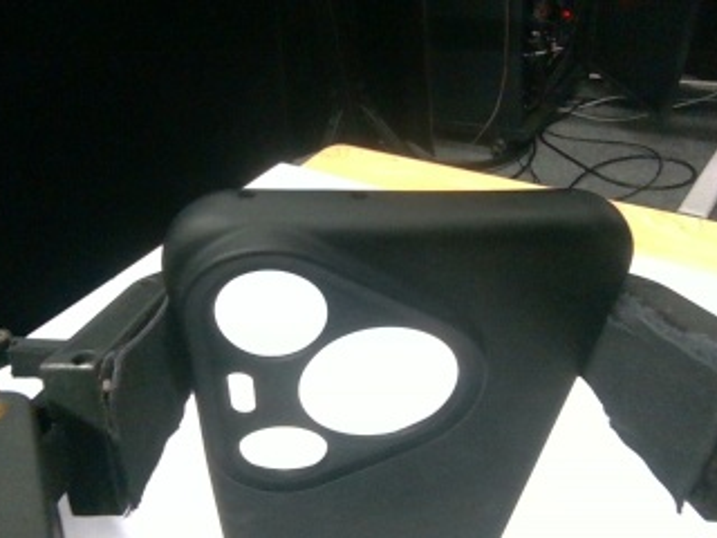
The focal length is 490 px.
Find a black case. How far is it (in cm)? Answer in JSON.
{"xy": [489, 270], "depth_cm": 7.7}
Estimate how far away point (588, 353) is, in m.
0.087
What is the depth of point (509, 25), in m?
1.311
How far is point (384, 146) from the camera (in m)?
1.597
